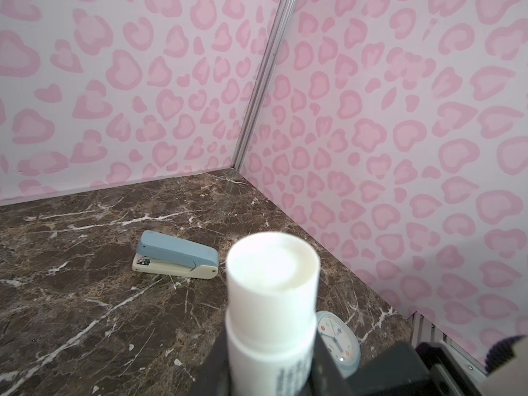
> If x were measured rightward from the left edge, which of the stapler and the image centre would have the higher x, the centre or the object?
the centre
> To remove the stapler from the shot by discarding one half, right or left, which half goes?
left
